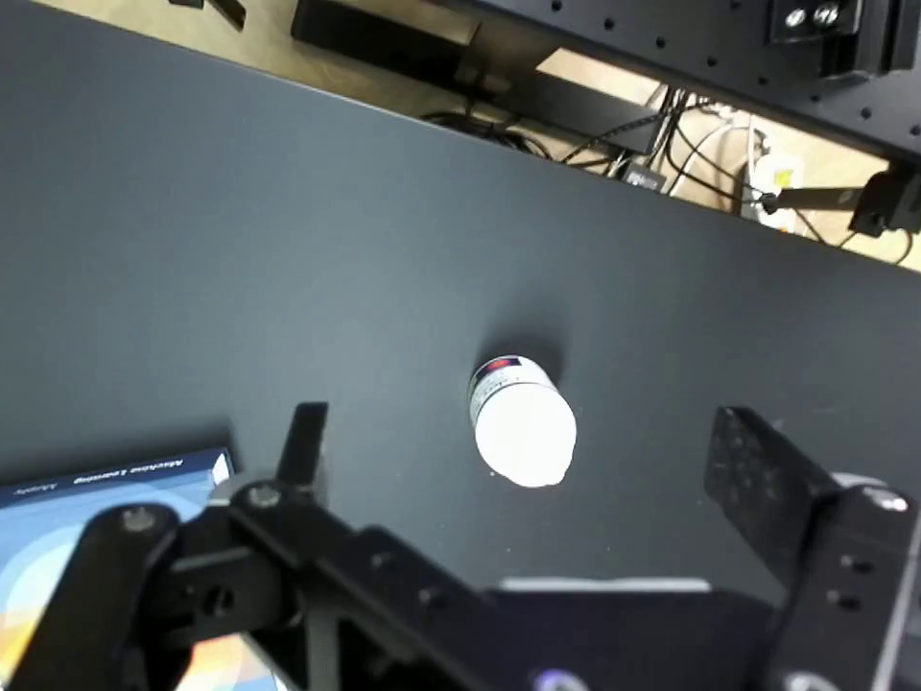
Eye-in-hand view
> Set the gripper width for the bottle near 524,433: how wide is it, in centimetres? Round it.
5 cm
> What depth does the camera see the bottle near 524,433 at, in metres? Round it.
It's roughly 0.37 m from the lens.
